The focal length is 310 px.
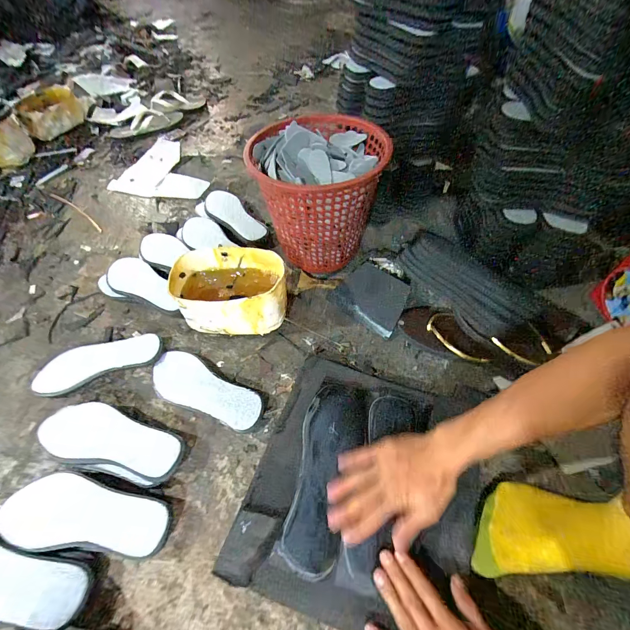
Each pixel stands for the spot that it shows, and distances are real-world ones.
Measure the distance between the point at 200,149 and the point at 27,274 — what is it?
0.633 meters

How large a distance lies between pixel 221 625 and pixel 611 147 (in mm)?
850

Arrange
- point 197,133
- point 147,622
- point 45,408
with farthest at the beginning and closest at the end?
point 197,133 → point 45,408 → point 147,622

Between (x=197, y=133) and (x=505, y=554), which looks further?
(x=197, y=133)

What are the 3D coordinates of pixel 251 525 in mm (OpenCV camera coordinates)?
(-86, 283, 418)

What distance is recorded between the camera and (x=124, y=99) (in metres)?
1.174

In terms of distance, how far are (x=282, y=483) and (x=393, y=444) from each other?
0.556 feet

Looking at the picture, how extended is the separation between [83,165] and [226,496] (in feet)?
3.549

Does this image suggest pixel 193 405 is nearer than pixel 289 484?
No

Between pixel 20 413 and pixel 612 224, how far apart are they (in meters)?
1.083

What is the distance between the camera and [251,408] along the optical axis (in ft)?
1.716

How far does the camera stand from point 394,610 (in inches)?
14.21

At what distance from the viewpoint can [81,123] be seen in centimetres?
105.4

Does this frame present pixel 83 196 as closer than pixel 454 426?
No

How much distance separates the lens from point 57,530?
0.413m

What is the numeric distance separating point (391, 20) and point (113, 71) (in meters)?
1.264

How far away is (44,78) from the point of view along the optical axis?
1145mm

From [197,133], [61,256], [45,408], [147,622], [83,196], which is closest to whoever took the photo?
[147,622]

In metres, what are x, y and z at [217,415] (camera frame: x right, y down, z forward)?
(-0.166, 0.169, 0.519)

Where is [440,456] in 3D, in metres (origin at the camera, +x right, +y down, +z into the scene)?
(0.161, 0.182, 0.408)

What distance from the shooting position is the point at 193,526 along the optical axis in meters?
0.448

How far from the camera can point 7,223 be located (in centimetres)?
79.4

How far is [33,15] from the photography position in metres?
1.164
